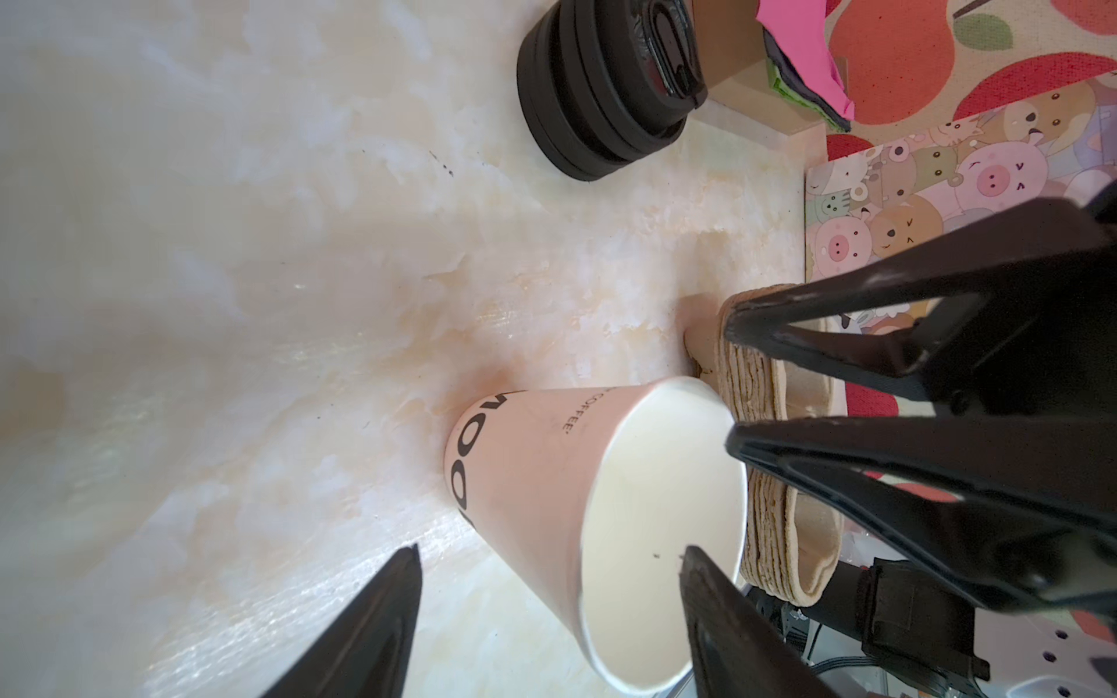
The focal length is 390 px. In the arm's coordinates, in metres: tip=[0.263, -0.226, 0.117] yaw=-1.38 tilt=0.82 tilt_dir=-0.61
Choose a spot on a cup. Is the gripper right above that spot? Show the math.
Cup: at (595, 478)
Where the gripper would land: (401, 474)
Gap right in the picture: about 0.013 m
Gap up in the picture: about 0.018 m
Picture right, in the arm's axes = (cos(yaw), sin(yaw)) = (cos(-1.38), sin(-1.38)) = (0.190, -0.982)
Picture up, in the arm's axes = (-sin(yaw), cos(yaw)) = (0.982, 0.190)
Move = gap right * picture right + gap up * picture up = 0.013 * (0.190, -0.982) + 0.018 * (0.982, 0.190) = (0.020, -0.009) m
Target = tip + move = (0.263, -0.226) + (0.020, -0.009) = (0.283, -0.235) m
Distance to move = sqrt(0.020^2 + (-0.009)^2) = 0.022 m
Lined up (within 0.02 m)? 0.022 >= 0.02, so no
